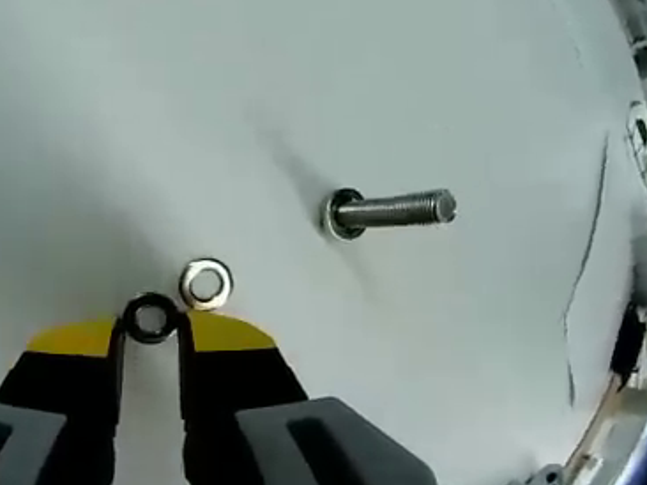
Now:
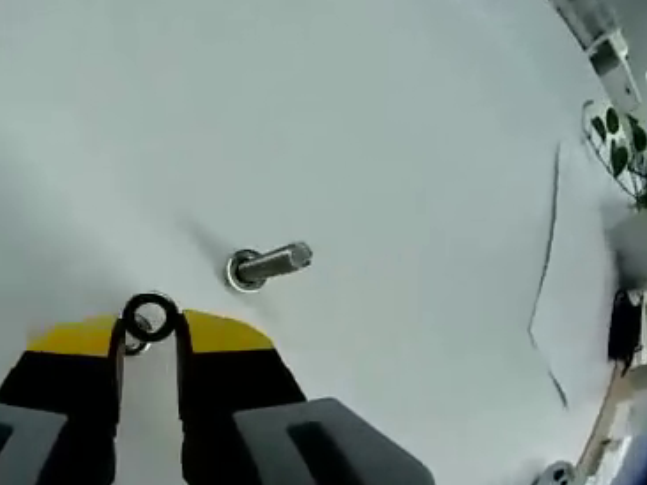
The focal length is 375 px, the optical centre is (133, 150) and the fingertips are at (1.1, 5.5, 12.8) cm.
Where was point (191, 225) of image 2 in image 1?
[286, 154]
